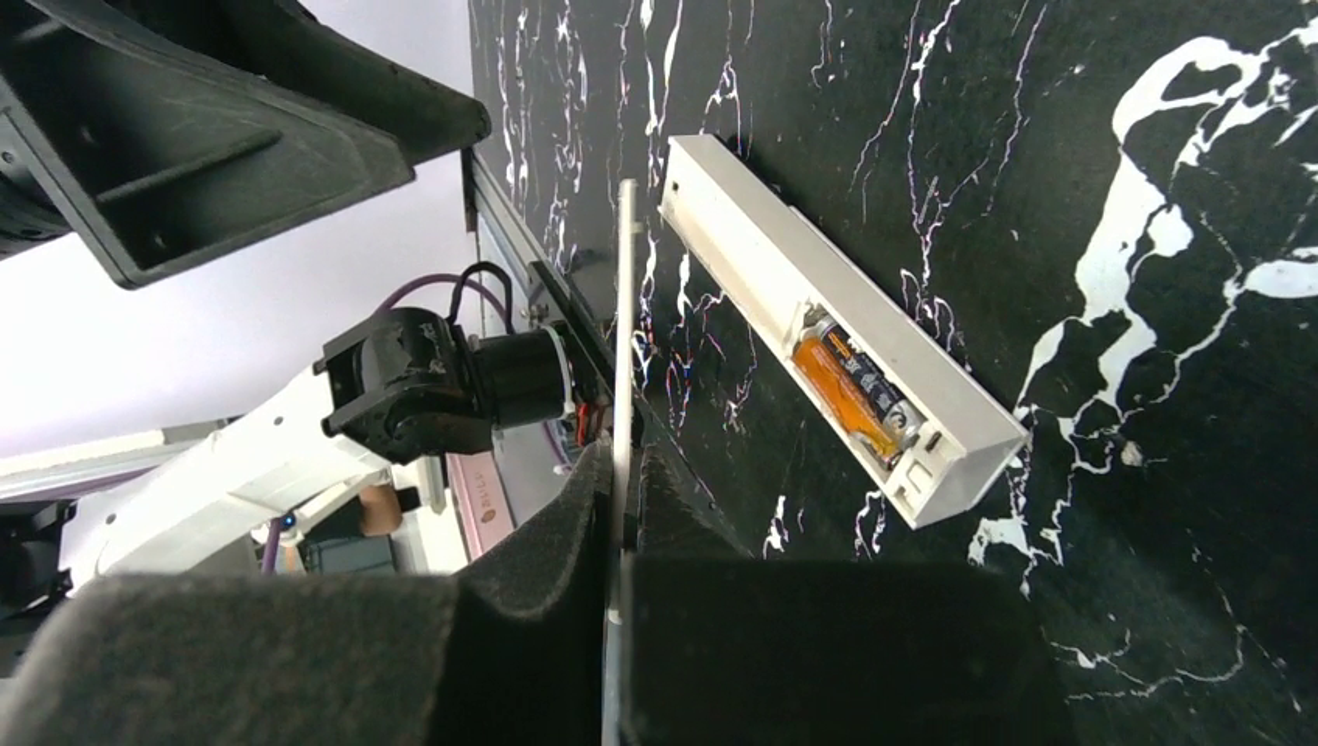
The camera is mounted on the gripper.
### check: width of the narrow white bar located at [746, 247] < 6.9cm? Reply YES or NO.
YES

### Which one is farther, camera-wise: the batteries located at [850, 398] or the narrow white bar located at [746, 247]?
the narrow white bar

